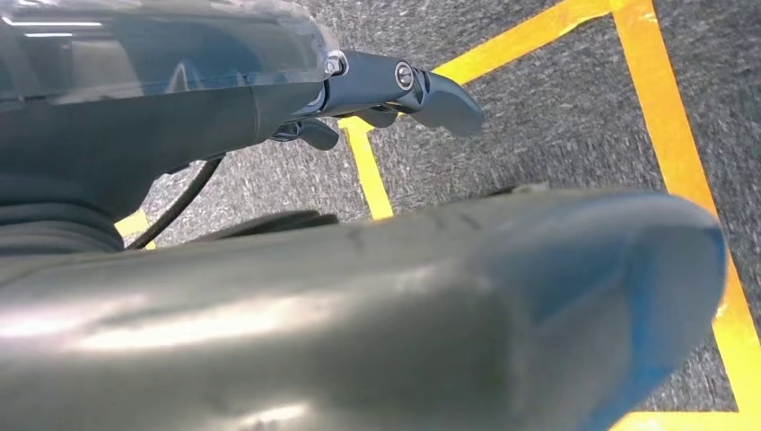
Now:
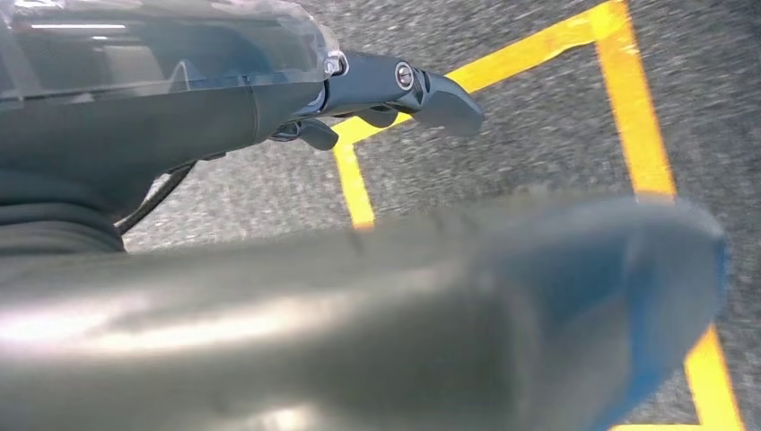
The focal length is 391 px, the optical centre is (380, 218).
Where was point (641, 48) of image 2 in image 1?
[661, 15]
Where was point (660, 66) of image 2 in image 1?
[683, 34]
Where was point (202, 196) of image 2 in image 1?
[224, 190]
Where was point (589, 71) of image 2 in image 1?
[606, 44]
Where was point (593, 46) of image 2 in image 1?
[610, 17]
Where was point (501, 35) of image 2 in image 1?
[513, 13]
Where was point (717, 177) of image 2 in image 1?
[748, 148]
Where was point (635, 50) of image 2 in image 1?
[655, 19]
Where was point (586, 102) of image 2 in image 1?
[604, 77]
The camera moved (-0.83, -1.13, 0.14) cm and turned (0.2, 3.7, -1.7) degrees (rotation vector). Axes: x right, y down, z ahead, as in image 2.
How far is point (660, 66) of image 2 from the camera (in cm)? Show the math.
Match in image 1: (683, 34)
Lens distortion: small
With the camera's turn undone = (683, 34) rotated by (-0.2, -3.7, 1.7) degrees = (649, 52)
Disparity in y = 52 - 66 = -14 px
Pixels from centre = 52 - 218 = -166 px
Depth = (focal length · move down - pixels from centre · move ahead) / disparity = (391 · (-1.13) - (-166) · 0.14) / (-14) = (-441.83 - (-23.24)) / (-14) = -418.59 / (-14) = 29.9 cm
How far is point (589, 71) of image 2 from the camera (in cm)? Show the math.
Match in image 1: (606, 44)
Lens distortion: small
With the camera's turn undone = (606, 44) rotated by (-0.2, -3.7, 1.7) degrees = (578, 58)
Disparity in y = 58 - 71 = -13 px
Pixels from centre = 58 - 218 = -160 px
Depth = (focal length · move down - pixels from centre · move ahead) / disparity = (391 · (-1.13) - (-160) · 0.14) / (-13) = (-441.83 - (-22.4)) / (-13) = -419.43 / (-13) = 32.3 cm
